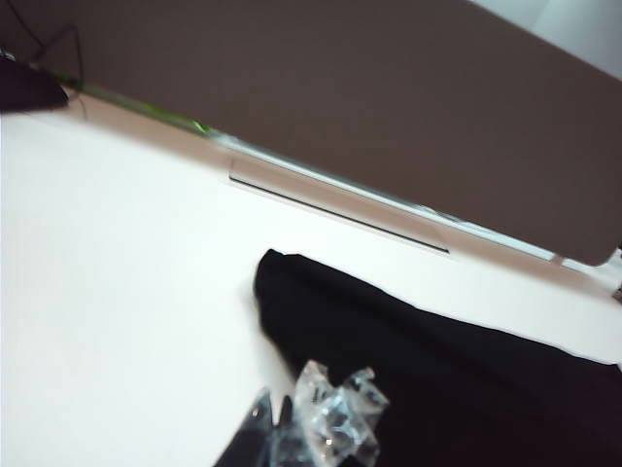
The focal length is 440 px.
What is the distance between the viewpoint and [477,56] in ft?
2.260

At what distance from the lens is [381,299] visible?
456mm

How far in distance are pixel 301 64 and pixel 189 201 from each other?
0.300 m

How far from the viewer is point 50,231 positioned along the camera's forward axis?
379 millimetres

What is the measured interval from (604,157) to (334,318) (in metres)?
0.663

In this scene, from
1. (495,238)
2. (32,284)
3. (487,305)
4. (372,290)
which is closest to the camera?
(32,284)

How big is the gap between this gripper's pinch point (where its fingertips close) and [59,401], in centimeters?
22.0

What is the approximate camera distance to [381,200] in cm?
81.1

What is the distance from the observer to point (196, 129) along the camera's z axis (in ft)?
2.372

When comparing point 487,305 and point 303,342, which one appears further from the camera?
point 487,305

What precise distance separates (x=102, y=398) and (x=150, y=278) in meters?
0.127

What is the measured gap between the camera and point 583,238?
34.86 inches

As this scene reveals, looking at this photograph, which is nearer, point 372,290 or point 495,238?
point 372,290

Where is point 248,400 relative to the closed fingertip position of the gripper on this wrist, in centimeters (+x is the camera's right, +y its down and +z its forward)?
(-4.0, 7.7, 21.2)

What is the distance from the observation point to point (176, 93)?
2.265ft

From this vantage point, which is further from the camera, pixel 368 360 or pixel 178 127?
pixel 178 127

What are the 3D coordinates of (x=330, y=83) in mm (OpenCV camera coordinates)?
(18, -238, 695)

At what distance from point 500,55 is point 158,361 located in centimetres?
66.0

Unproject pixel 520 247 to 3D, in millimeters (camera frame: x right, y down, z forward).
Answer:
(407, 26, 897)

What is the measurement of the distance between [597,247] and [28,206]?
96.7 cm

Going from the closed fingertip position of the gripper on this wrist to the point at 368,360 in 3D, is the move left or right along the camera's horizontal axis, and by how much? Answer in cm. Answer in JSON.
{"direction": "right", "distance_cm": 5.2}

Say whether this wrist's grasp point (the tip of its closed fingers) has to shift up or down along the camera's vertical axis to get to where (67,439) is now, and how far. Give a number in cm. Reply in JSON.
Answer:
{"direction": "down", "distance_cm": 7.2}

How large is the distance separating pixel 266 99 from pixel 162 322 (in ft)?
1.518

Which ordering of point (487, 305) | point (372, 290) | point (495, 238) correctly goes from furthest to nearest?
1. point (495, 238)
2. point (487, 305)
3. point (372, 290)

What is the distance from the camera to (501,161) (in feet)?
2.575

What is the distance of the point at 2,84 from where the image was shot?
1.800 feet

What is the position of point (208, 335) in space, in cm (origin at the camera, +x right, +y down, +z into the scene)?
(-8.7, 7.9, 34.6)
